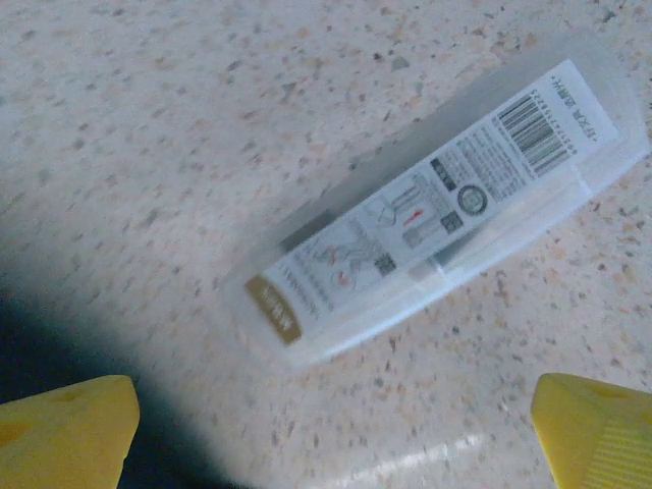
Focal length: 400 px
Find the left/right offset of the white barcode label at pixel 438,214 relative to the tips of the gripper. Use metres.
right by 0.030 m
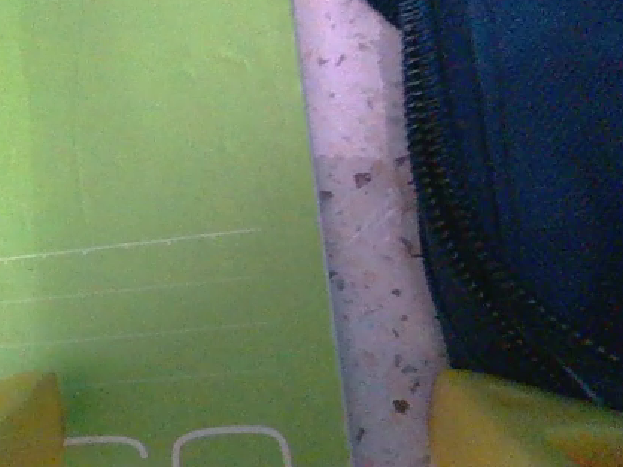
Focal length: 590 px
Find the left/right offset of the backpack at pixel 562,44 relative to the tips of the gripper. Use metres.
right by 0.050 m
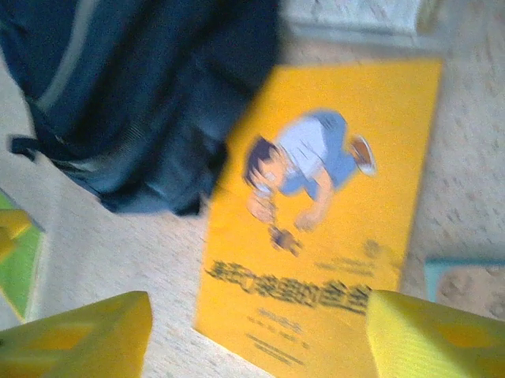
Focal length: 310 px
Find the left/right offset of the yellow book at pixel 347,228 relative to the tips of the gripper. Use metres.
right by 0.054 m
